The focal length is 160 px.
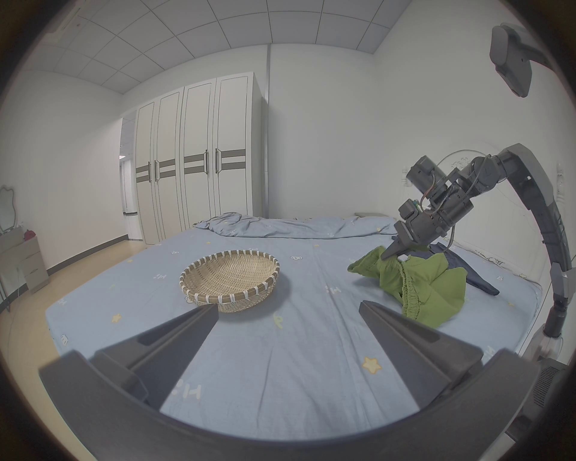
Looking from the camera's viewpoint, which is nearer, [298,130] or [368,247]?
[368,247]

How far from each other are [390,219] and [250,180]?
1.256 meters

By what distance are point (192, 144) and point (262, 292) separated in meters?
1.656

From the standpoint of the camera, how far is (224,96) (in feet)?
3.793

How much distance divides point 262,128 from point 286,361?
2.105 metres

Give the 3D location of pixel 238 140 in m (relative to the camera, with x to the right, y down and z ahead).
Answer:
(-0.469, -0.845, 1.287)

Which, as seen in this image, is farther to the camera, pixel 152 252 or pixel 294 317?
pixel 152 252

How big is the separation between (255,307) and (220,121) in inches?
64.00

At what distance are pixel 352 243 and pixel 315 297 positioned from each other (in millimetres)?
517

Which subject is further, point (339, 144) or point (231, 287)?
point (339, 144)

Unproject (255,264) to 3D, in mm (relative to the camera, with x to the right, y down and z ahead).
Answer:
(-115, 118, 527)

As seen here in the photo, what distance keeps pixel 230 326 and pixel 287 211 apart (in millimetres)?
1739

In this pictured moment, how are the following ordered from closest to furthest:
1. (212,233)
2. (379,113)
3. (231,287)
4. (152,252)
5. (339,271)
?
(231,287) → (339,271) → (152,252) → (212,233) → (379,113)

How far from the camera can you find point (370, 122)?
64.13 inches

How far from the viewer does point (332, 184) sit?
1862 mm

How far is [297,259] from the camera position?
0.640 meters

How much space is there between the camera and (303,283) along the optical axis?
47.3cm

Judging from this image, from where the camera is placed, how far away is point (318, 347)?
0.255 m

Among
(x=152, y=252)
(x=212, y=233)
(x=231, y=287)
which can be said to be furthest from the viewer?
(x=212, y=233)

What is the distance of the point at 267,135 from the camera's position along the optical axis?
5.643 feet

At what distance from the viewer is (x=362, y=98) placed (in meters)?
1.534

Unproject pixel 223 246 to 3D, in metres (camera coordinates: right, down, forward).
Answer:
(-0.344, 0.083, 0.783)

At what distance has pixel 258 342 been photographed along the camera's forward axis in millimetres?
264
